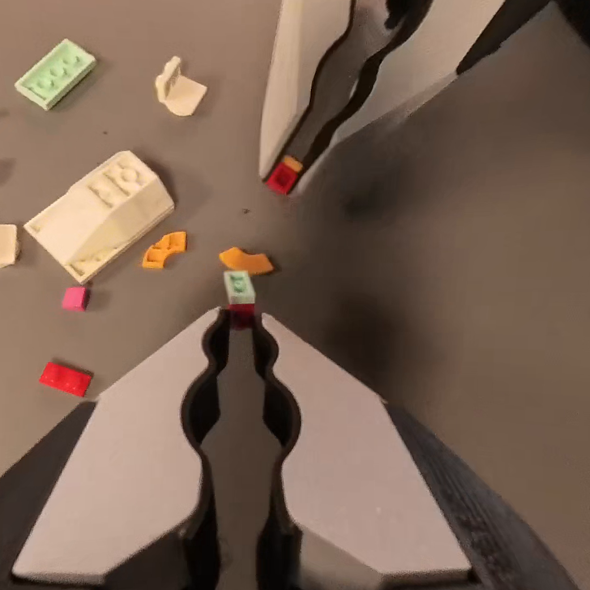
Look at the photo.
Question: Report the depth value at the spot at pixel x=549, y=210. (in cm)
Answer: ~23.3 cm.

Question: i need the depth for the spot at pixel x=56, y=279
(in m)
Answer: ~0.169 m.

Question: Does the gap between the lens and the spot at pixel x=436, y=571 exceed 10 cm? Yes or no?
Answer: No.

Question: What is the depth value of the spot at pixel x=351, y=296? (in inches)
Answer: ~7.6 in.

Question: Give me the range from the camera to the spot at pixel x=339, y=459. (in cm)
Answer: ~8.0 cm.

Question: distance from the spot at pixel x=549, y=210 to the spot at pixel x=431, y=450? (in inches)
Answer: ~7.3 in.

